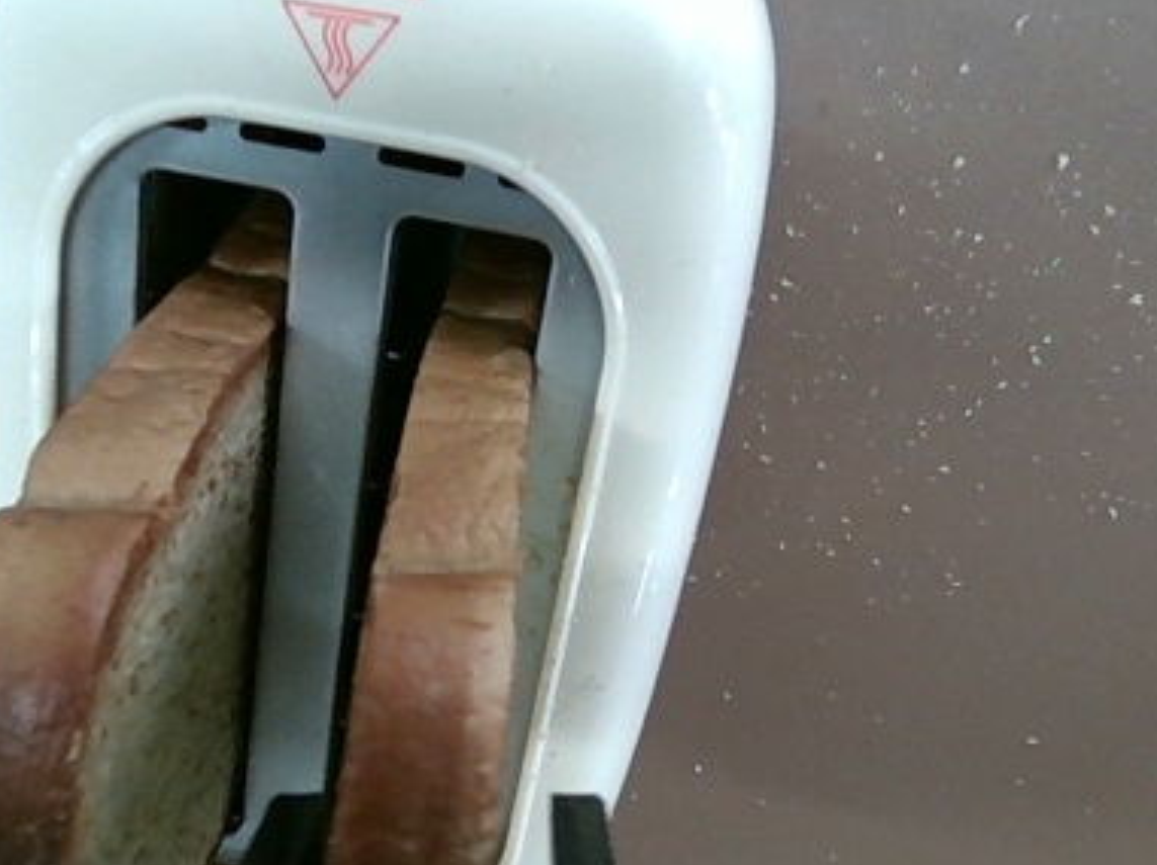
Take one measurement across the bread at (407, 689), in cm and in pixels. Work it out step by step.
True size ≈ 1.8 cm
Edges: (352, 681), (508, 704)
Size in the image = √((508 − 352)² + (704 − 681)²) = 158 px
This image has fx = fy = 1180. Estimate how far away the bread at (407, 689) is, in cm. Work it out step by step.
Depth = focal length × true size / size in the image = 1180 × 1.8 / 158 = 13.4 cm
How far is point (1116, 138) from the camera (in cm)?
31.1
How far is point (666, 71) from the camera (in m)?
0.166
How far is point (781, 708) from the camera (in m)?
0.389
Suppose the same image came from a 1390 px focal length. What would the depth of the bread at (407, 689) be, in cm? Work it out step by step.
Depth = focal length × true size / size in the image = 1390 × 1.8 / 158 = 15.8 cm
